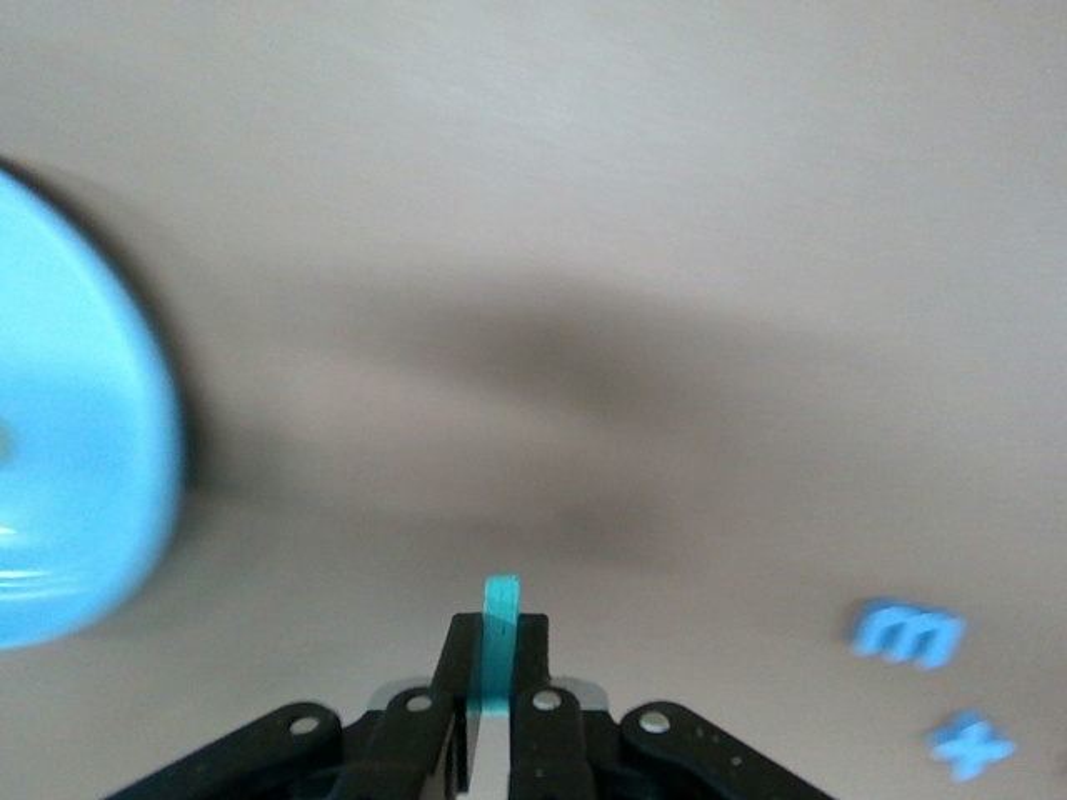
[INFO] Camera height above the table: 23 cm.
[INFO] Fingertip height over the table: 9 cm.
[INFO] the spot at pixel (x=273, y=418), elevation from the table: 0 cm.
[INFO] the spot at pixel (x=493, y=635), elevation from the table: 10 cm.
